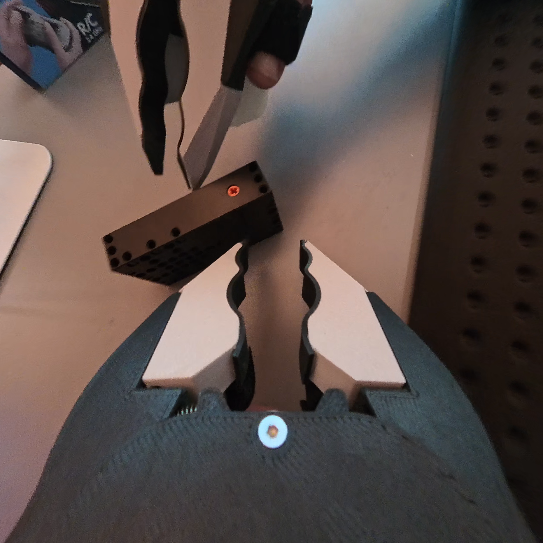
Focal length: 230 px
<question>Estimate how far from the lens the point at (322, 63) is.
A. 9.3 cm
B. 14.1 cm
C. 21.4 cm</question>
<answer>C.</answer>
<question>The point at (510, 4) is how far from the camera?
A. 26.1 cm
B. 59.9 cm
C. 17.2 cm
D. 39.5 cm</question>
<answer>C.</answer>
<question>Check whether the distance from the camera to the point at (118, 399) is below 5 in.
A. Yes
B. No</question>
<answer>A.</answer>
